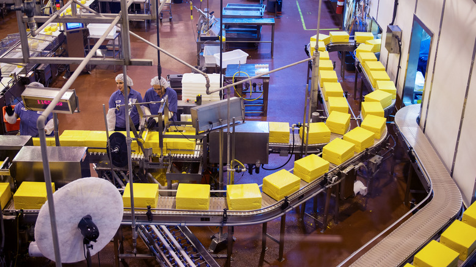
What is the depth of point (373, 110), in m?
8.06
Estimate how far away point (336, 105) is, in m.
8.04
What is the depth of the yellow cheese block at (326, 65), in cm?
978.5
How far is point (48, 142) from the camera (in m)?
6.92
